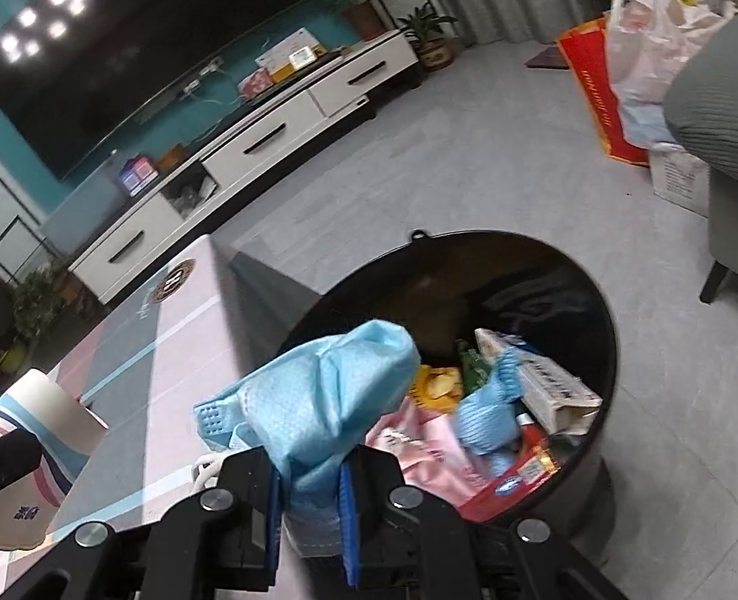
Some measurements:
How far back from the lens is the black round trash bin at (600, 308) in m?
0.197 m
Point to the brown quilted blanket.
I can't tell, because I don't see any brown quilted blanket.
